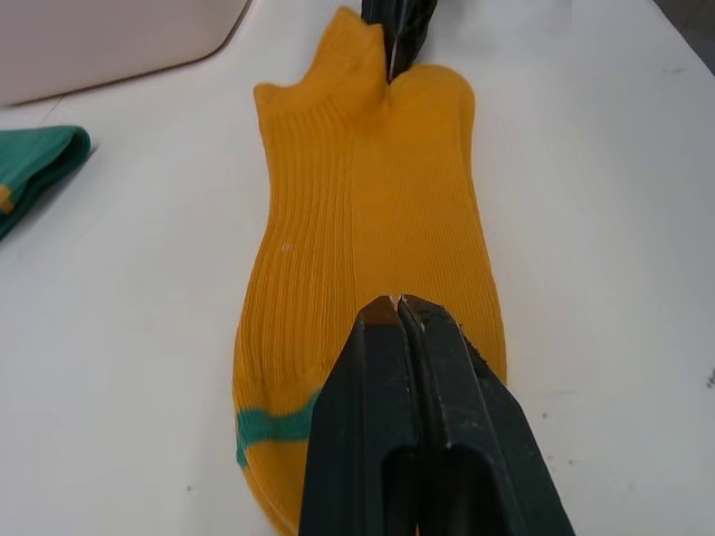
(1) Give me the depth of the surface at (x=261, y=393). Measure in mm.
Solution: 104 mm
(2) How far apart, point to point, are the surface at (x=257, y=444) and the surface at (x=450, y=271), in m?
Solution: 0.07 m
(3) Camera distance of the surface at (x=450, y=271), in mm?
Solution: 121 mm
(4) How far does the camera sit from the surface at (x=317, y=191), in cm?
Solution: 16 cm
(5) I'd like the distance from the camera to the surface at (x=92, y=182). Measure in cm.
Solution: 24 cm
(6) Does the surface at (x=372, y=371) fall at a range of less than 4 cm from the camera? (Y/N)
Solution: N
